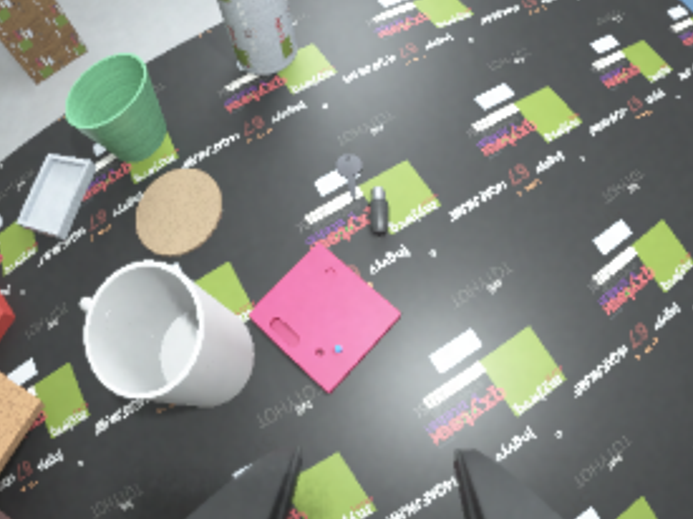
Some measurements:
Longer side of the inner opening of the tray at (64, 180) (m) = 0.076
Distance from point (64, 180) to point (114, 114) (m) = 0.089
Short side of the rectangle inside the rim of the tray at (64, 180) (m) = 0.059
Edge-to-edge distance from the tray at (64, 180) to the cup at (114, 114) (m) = 0.023
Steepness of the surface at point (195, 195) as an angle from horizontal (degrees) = 0
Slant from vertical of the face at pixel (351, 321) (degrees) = 90
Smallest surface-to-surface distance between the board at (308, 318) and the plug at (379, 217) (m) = 0.036
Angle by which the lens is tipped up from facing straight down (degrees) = 20
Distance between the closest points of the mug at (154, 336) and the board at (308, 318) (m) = 0.008
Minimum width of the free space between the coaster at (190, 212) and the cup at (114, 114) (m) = 0.033
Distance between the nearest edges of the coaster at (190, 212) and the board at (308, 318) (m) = 0.083
